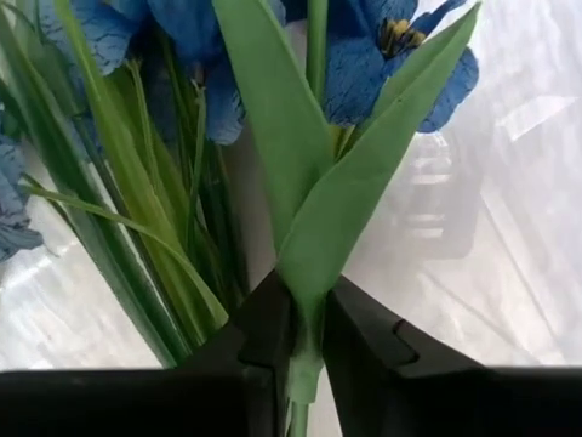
range to the green stem at 300,352: 0.095 metres
the surface at 543,132 z distance from camera: 0.107 metres
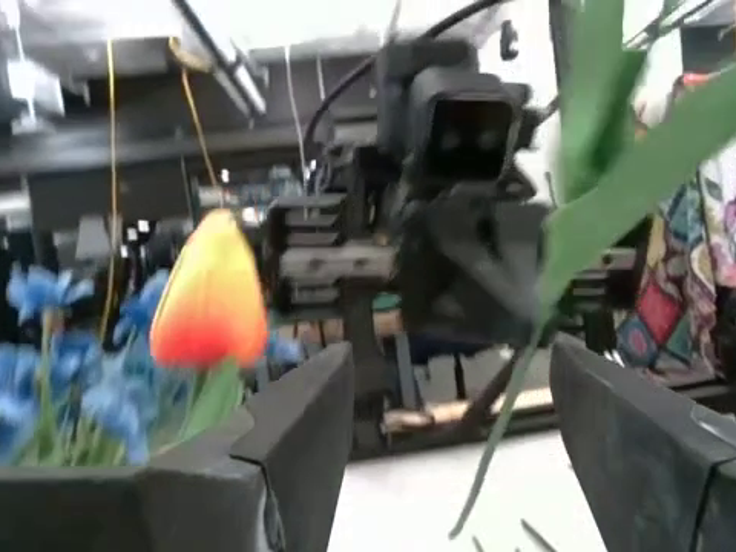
range to the surface at 267,103: 4.643 metres
the surface at 252,135 z distance from camera: 4.672 metres
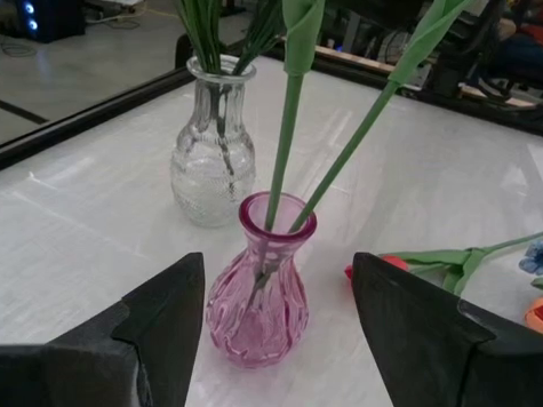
range to the surface at 104,303: 0.251 metres
the pink vase at 258,288 z distance from camera: 0.191 metres
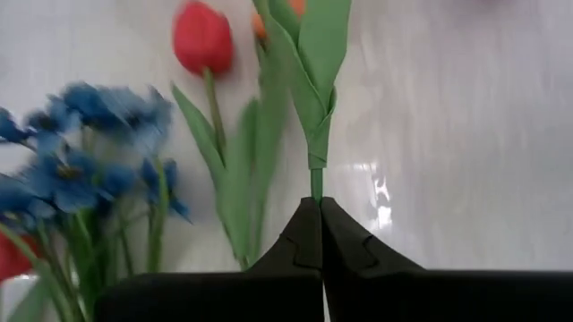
range to the surface at 508,189: 0.166 metres
the surface at 147,20 z distance from camera: 0.206 metres
